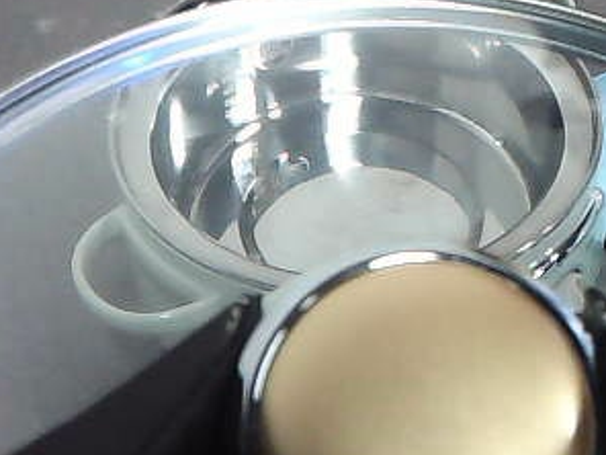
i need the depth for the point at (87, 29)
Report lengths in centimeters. 69.7
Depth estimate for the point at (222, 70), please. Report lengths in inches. 8.4
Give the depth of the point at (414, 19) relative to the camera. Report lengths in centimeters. 19.6
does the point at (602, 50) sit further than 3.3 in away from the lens yes
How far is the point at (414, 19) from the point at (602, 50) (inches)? 1.6
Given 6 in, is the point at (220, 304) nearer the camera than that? no
